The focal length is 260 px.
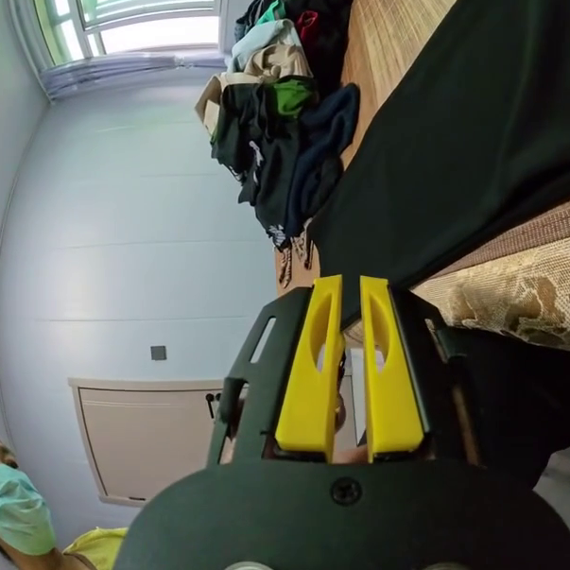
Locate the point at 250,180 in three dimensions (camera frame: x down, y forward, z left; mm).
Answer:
(-322, 800, 115)

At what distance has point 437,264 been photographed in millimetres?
200

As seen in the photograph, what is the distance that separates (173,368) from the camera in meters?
1.693

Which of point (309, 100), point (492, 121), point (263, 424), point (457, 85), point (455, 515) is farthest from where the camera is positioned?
point (309, 100)

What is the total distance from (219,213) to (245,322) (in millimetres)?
806

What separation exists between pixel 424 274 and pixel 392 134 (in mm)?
182

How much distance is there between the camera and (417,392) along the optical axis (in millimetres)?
63

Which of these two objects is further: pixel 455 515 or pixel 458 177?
pixel 458 177

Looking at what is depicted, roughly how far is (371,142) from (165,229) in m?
1.816

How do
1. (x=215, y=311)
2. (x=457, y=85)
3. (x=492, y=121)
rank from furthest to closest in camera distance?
(x=215, y=311) → (x=457, y=85) → (x=492, y=121)

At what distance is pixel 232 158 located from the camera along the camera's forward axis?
743 mm

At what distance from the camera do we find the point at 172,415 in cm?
163.9

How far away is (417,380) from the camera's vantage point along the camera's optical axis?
0.216 feet

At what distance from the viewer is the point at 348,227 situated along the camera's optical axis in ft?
1.389

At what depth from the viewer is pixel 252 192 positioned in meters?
0.802

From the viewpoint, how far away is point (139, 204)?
6.096ft

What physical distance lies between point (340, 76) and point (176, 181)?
5.727 ft

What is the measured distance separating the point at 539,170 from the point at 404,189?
162mm

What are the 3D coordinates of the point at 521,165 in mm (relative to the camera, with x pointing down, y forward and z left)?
(-77, 109, -140)

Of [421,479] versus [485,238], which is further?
[485,238]

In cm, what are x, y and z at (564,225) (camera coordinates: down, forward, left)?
(-3.6, 9.0, -15.2)

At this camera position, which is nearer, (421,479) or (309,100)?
(421,479)

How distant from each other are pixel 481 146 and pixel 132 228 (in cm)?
213.0
